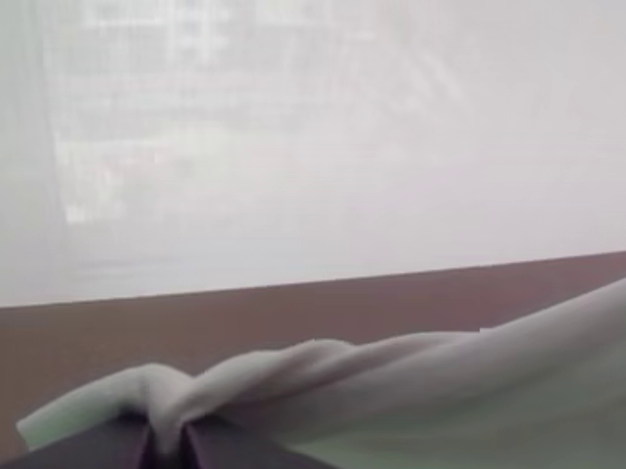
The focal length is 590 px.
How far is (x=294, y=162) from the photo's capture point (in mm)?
445

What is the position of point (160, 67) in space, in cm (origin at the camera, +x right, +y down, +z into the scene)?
(-9.6, -11.1, 37.0)

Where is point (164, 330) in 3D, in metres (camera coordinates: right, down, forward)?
(-0.061, 0.040, 0.239)

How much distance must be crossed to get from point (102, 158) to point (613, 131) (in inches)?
18.00

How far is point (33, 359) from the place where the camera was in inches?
8.48

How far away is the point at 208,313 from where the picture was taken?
0.249 m

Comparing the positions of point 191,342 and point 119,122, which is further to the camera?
point 119,122

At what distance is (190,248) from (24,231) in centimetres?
13.3

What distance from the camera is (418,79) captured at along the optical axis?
0.431 metres

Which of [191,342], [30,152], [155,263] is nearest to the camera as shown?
[191,342]

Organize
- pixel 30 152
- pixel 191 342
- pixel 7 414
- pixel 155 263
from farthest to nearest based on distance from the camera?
1. pixel 155 263
2. pixel 30 152
3. pixel 191 342
4. pixel 7 414

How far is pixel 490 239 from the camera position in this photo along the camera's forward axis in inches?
21.78

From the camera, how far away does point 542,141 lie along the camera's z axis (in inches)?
19.92

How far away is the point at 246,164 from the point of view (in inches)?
17.08

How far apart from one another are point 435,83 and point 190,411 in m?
0.385

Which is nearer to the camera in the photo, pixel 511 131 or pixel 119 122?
pixel 119 122

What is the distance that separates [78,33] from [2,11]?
5.1 centimetres

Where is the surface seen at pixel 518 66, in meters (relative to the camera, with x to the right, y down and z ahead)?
(0.172, -0.135, 0.451)

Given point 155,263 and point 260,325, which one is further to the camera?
point 155,263

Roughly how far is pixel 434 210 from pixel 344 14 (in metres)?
0.198

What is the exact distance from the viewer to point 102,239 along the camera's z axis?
0.441 meters

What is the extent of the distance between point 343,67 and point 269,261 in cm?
18.2

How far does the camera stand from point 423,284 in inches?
11.29
